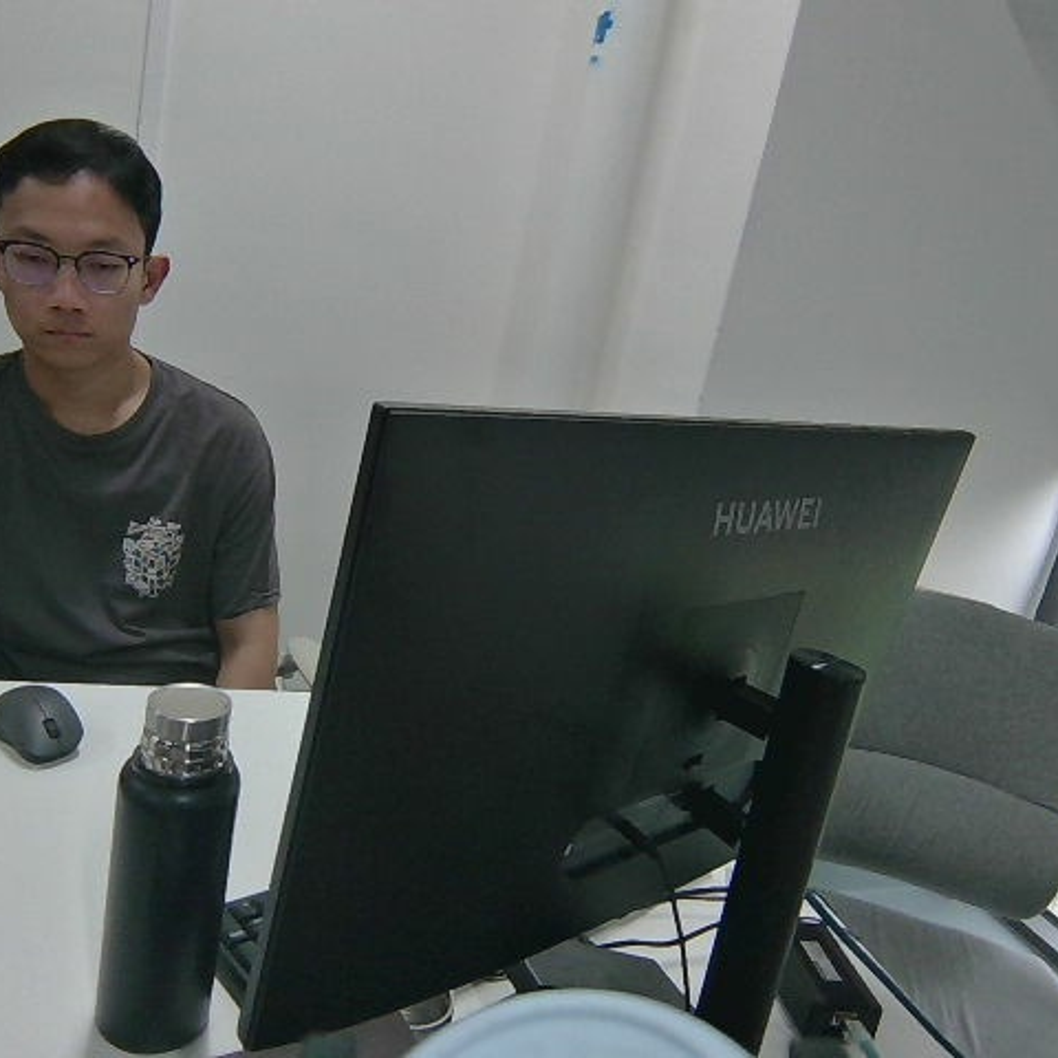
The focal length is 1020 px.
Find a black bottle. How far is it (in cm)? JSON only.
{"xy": [179, 787], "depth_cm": 58.4}
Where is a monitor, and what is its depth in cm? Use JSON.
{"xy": [576, 605], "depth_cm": 48.1}
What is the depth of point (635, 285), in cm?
202.1
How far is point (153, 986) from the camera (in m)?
0.610
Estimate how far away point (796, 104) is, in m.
1.659
